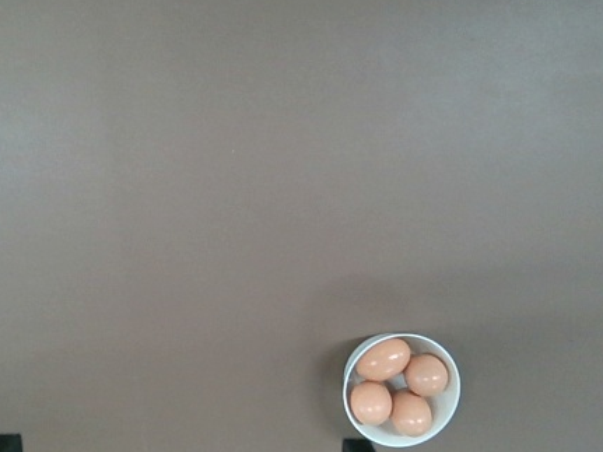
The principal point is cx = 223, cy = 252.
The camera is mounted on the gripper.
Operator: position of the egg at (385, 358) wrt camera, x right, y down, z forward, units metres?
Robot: (0.161, 0.105, 0.535)
